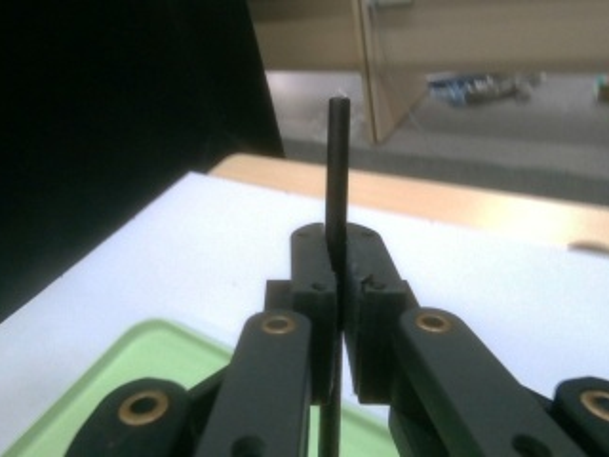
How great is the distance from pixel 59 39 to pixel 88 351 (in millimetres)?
720

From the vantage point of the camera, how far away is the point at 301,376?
56 millimetres

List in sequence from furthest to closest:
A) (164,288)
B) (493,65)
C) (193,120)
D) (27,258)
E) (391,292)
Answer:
(493,65) > (193,120) > (27,258) > (164,288) > (391,292)

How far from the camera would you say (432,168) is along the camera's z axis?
1.699 meters

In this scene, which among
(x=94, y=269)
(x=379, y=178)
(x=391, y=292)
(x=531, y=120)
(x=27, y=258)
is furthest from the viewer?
(x=531, y=120)

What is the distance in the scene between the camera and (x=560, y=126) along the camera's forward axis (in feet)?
5.689

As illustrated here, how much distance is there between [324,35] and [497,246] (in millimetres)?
1539

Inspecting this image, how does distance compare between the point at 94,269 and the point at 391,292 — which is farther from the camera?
the point at 94,269

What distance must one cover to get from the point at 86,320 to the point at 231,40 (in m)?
0.997

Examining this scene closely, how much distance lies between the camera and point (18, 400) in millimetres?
384

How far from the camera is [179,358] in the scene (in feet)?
1.255

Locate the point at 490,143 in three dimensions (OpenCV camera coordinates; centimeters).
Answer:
(77.6, -35.5, 174.6)

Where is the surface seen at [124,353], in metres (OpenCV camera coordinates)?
(-0.177, 0.123, 0.402)

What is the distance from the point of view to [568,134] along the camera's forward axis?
168.7 cm

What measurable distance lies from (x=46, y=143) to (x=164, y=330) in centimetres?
64.6

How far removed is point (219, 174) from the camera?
2.227 ft

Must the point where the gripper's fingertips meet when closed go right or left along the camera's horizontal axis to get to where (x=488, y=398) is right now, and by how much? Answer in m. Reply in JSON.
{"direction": "right", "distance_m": 0.017}

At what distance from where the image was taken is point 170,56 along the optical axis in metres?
1.065

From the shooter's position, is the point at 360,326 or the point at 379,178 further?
the point at 379,178

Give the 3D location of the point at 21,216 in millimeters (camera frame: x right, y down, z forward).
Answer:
(-572, -25, 818)

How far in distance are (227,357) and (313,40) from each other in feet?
5.463

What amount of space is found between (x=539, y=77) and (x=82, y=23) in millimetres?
2081

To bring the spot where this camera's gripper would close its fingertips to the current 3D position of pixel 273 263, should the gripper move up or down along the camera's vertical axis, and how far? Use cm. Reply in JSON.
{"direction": "down", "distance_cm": 3.3}

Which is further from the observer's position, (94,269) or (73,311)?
(94,269)

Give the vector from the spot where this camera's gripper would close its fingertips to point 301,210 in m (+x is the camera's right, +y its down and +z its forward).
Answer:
(-0.010, -0.029, 0.410)

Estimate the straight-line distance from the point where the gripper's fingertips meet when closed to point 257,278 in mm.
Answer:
342

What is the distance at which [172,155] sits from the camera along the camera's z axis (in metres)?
1.128
